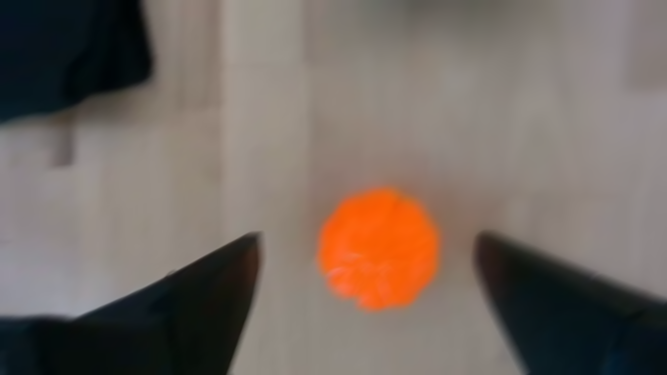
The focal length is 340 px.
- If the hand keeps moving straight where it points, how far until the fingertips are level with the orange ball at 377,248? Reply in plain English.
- The gripper's remaining advance to be level with the orange ball at 377,248 is 0.8 in.
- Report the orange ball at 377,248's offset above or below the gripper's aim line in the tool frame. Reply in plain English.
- The gripper's vertical error to the orange ball at 377,248, expressed in its own frame, is 0.5 in down.
